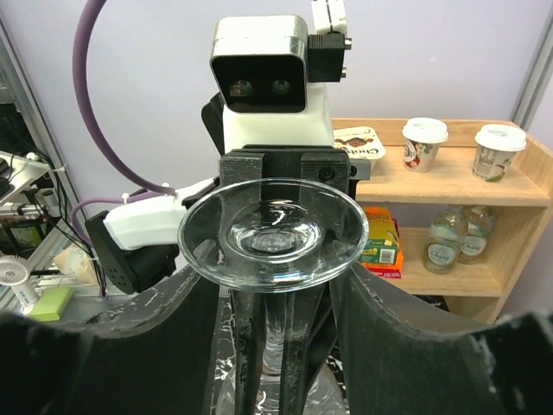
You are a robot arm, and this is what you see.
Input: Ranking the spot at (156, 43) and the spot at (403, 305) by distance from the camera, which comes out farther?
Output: spot at (156, 43)
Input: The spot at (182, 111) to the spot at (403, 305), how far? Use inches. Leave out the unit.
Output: 28.7
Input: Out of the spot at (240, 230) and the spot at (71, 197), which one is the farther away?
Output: spot at (71, 197)
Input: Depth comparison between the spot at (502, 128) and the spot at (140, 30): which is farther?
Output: spot at (140, 30)
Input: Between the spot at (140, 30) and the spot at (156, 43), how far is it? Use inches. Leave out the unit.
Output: 1.4
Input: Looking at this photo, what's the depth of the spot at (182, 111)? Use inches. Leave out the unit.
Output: 28.7
